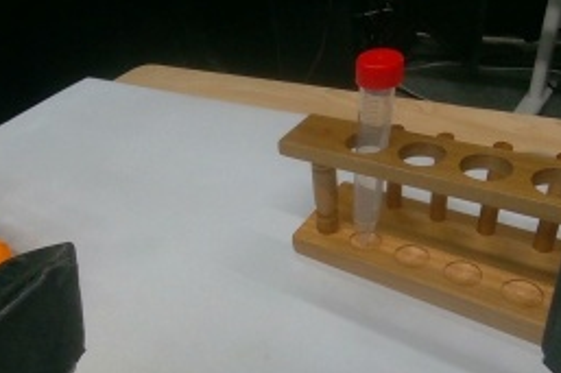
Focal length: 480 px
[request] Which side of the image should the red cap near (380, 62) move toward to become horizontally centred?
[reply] Left
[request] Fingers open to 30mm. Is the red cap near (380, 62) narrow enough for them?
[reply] Yes
